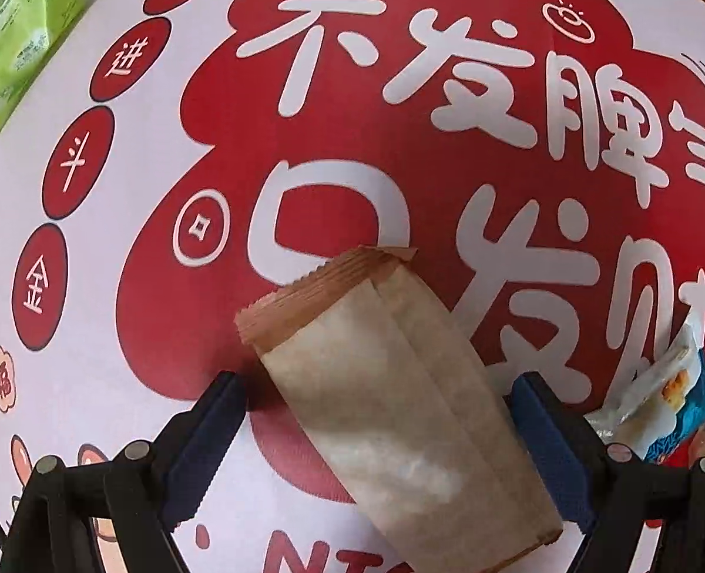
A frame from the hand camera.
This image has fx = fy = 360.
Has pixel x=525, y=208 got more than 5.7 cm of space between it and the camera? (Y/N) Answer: Y
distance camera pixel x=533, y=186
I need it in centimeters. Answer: 12.0 cm
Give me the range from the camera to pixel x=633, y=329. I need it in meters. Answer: 0.110 m
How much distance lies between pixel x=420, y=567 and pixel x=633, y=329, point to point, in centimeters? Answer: 12.0 cm
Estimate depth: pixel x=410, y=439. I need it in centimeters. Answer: 9.8 cm
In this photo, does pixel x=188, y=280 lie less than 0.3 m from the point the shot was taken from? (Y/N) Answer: Y
